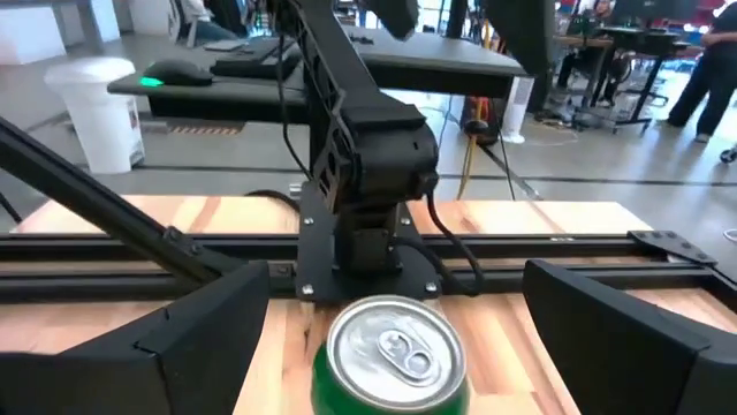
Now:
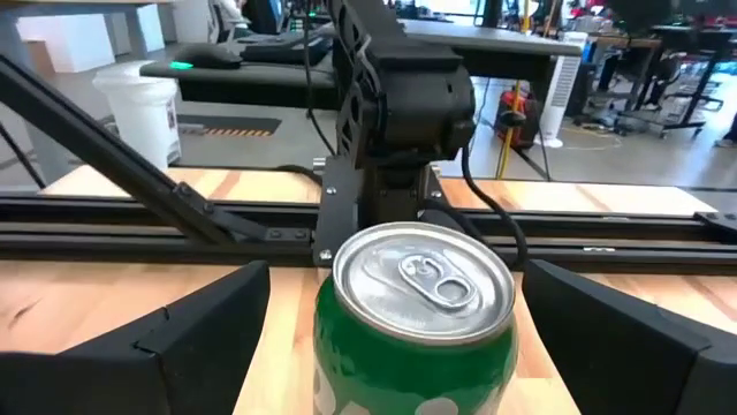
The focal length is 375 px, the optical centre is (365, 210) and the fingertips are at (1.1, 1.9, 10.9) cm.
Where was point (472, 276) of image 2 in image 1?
[434, 347]
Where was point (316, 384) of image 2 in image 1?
out of view
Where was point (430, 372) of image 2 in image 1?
out of view
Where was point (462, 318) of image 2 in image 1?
[425, 388]
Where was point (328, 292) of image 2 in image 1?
[322, 361]
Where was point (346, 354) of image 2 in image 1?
[338, 412]
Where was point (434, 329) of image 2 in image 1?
[403, 399]
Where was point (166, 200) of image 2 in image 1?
[155, 245]
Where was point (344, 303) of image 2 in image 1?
[336, 378]
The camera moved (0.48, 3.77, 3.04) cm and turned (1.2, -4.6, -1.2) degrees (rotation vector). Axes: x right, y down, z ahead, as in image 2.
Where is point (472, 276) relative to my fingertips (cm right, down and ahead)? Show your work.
In image 1: (434, 347)
Lens distortion: small
Without the rotation = (434, 347) rotated by (-1.2, 4.6, 1.2) degrees = (463, 360)
Disparity in y = 360 − 276 = 84 px
Pixels from centre = 360 − 210 = 150 px
Depth = (focal length × move down − pixels from centre × move ahead) ÷ disparity = (375 × 3.77 − 150 × 3.04) ÷ 84 = (1413.75 − 456) ÷ 84 = 957.75 ÷ 84 = 11.4 cm
Right of the camera = (x − centre x) × depth ÷ focal length = (472 − 365) × 11.4 ÷ 375 = 3.3 cm
Down from the camera = (y − centre y) × depth ÷ focal length = (276 − 210) × 11.4 ÷ 375 = 2.0 cm
From the fingertips = (right, down, depth) − fingertips = (3.3, 2.0, 11.4) − (1.1, 1.9, 10.9) = (2.2, 0.1, 0.5) cm
If I closed now, would that point be between the fingertips? maybe
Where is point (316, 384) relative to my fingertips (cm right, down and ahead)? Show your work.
In image 1: out of view, so can't triangulate
Estimated depth ≈ 12.2 cm
Right of the camera = (x − centre x) × depth ÷ focal length = (316 − 365) × 12.2 ÷ 375 = -1.6 cm
Down from the camera = (y − centre y) × depth ÷ focal length = (384 − 210) × 12.2 ÷ 375 = 5.7 cm
From the fingertips = (right, down, depth) − fingertips = (-1.6, 5.7, 12.2) − (1.1, 1.9, 10.9) = (-2.7, 3.8, 1.3) cm
If I closed now, would that point be between the fingertips? no
